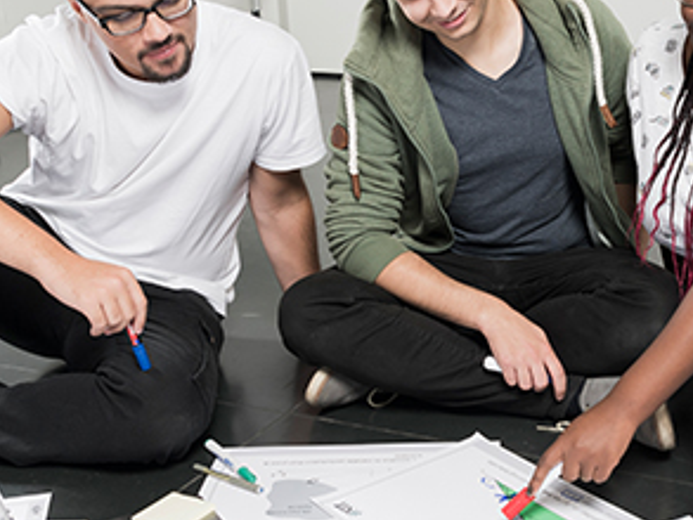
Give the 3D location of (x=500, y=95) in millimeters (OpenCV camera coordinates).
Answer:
(259, -278, 1922)

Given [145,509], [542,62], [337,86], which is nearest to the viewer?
[145,509]

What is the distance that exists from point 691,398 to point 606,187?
399 millimetres

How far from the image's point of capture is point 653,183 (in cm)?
172

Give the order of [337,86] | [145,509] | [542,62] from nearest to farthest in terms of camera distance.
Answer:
1. [145,509]
2. [542,62]
3. [337,86]

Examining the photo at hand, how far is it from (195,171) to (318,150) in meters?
0.22

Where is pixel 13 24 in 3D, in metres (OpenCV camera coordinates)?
(-1.48, -1.06, 5.46)

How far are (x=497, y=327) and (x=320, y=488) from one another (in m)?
0.37

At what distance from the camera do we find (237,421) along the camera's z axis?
1996mm

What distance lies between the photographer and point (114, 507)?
172 centimetres

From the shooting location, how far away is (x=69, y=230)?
200cm

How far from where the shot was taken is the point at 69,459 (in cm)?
181

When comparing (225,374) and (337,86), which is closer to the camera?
(225,374)

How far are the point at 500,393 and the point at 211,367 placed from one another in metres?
0.47

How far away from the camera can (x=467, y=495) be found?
1553 mm

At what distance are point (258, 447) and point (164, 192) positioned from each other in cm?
46

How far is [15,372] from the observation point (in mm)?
2276

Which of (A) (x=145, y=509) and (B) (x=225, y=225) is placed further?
(B) (x=225, y=225)

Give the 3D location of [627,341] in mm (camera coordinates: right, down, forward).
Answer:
(452, 132, 1810)

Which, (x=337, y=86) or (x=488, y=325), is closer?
(x=488, y=325)

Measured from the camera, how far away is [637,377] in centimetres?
145

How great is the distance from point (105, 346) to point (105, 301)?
15cm

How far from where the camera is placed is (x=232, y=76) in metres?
1.94
